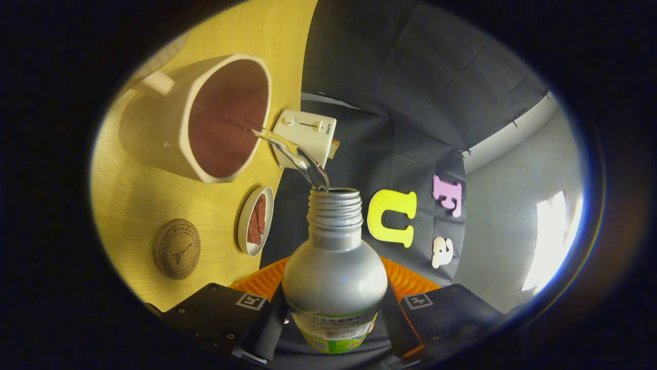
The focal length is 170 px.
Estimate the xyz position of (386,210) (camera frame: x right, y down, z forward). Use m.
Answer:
(0.261, 0.107, 0.787)

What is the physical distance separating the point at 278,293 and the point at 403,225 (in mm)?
822

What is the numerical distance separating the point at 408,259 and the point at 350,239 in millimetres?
866

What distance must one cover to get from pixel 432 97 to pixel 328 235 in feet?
3.932

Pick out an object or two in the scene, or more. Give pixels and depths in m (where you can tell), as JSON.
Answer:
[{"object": "small dish", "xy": [255, 221], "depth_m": 0.347}, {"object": "cup", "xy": [205, 118]}, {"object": "wooden table", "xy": [138, 200]}]

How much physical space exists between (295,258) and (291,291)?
0.96 inches

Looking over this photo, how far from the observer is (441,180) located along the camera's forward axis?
0.965 meters

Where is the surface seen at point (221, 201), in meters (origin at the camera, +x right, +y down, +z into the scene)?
(-0.174, 0.018, 0.221)

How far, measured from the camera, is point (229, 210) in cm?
25.6

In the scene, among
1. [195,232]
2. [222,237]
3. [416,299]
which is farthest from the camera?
[222,237]

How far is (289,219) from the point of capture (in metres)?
0.667

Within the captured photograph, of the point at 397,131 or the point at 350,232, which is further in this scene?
the point at 397,131

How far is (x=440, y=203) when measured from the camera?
2.989 ft

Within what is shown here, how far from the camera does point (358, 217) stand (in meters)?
0.088

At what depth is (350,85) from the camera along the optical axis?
0.795 metres

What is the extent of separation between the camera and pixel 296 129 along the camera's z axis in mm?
386

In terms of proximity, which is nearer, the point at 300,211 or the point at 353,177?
the point at 300,211

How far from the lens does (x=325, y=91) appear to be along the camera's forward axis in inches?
33.68
